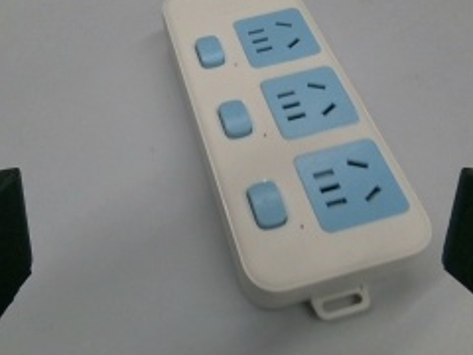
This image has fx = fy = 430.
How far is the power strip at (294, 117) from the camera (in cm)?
18.4
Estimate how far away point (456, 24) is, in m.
0.242
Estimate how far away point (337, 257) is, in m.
0.149
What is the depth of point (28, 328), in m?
0.174
